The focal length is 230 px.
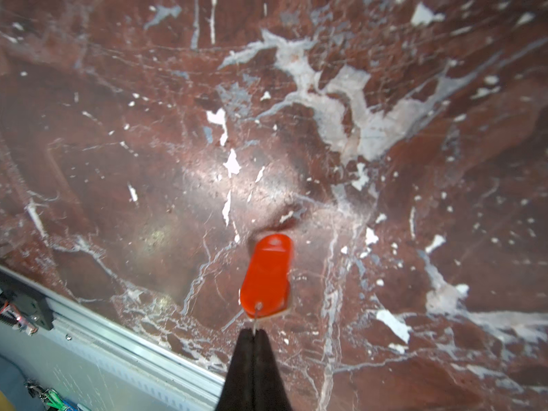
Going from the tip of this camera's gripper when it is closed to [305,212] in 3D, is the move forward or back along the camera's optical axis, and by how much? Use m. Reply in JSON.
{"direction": "forward", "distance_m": 0.037}

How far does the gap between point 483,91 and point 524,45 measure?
0.55 inches

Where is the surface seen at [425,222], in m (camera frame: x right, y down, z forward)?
(0.071, 0.008, 0.118)

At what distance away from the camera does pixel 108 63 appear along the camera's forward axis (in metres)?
0.119

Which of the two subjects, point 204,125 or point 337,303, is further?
point 337,303

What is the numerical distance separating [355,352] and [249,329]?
0.116 m

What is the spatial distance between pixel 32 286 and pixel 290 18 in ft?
1.340

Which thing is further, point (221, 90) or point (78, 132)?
point (78, 132)

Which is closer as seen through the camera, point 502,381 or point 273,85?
point 273,85

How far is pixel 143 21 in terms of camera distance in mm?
106

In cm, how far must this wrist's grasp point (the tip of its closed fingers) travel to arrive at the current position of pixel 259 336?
1.3

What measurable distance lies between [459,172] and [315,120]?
0.063 metres

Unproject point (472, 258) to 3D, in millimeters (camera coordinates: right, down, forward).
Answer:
(93, 24, 121)

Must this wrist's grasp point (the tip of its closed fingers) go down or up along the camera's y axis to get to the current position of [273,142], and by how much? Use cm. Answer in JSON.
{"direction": "up", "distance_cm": 8.1}

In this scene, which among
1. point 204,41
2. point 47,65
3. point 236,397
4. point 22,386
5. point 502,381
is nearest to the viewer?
point 236,397

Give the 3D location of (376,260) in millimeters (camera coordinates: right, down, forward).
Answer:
(55, 29, 133)

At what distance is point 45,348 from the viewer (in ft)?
1.174

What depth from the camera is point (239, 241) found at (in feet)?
0.497

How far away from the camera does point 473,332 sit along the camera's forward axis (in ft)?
0.454

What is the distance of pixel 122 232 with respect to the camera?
17.8 cm

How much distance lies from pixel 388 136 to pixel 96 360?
44.0cm

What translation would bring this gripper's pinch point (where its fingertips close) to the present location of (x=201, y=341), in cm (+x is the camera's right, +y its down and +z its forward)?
(-6.0, 7.2, 12.4)

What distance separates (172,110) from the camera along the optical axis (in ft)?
0.401

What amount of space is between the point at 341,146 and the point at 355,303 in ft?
0.307

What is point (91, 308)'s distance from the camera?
0.251m

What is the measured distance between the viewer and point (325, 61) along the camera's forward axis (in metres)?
0.098

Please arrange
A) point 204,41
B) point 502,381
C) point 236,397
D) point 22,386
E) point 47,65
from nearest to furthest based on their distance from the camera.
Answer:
point 236,397 → point 204,41 → point 47,65 → point 502,381 → point 22,386
